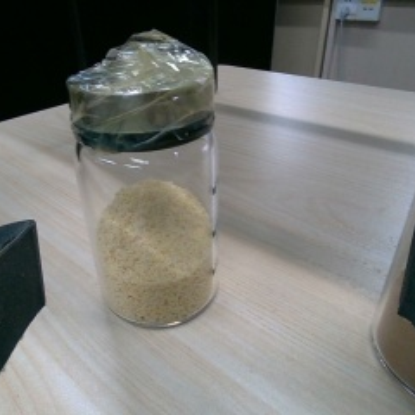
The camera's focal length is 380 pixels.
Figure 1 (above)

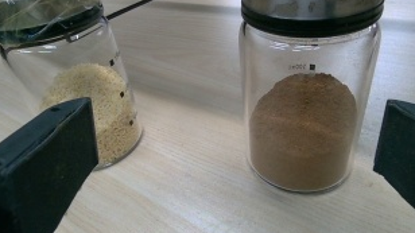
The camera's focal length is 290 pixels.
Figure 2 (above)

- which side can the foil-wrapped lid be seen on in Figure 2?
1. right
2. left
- 2. left
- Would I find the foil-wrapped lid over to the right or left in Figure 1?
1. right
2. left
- 2. left
